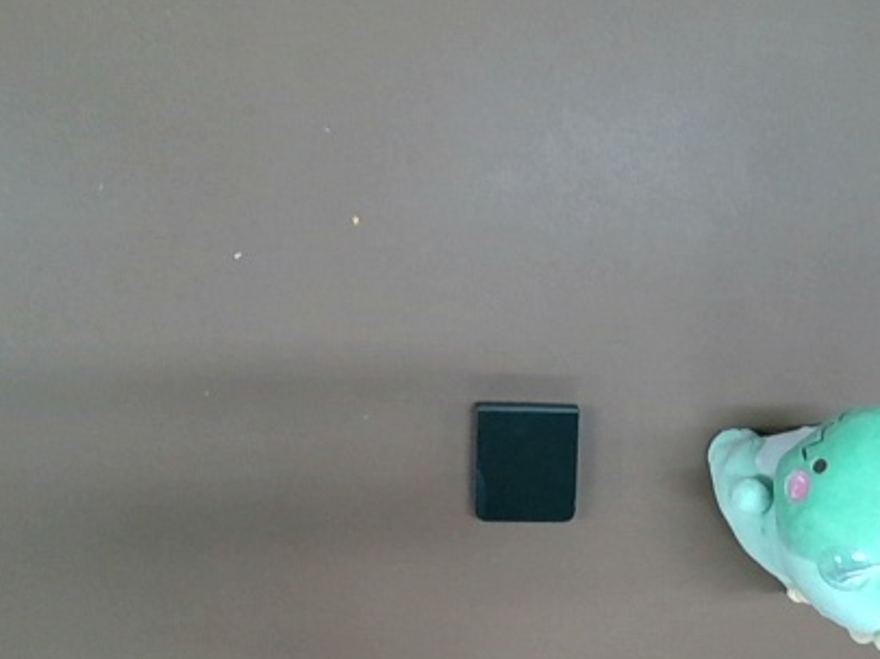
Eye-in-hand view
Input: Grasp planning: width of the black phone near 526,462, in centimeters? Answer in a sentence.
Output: The breadth of the black phone near 526,462 is about 7.3 cm.
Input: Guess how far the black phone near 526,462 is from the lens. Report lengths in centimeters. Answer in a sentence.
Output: Measured from the camera, the black phone near 526,462 is 59.1 cm away.
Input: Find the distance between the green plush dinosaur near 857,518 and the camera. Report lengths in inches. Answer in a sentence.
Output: The camera sees the green plush dinosaur near 857,518 at a depth of 17.2 in.
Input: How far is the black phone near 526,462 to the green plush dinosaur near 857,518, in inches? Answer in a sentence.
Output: Measured in 3D, the distance from the black phone near 526,462 to the green plush dinosaur near 857,518 is 9.1 in.
